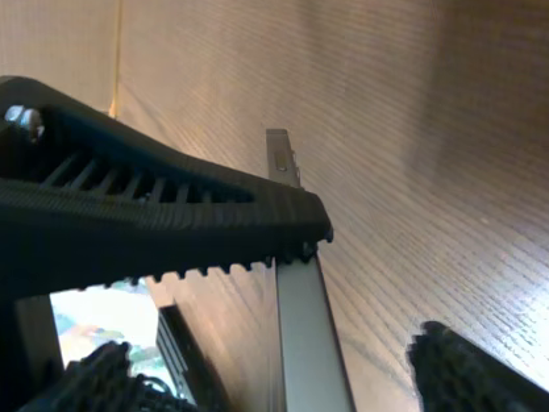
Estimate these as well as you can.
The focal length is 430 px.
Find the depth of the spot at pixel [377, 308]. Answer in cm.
23.7 centimetres
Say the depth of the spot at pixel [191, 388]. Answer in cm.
43.3 centimetres
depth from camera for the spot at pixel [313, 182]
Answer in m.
0.276 metres
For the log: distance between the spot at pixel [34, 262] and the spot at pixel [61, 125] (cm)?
4.2 centimetres
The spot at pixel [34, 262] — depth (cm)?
5.9 centimetres
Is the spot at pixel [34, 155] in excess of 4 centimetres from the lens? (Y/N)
Y
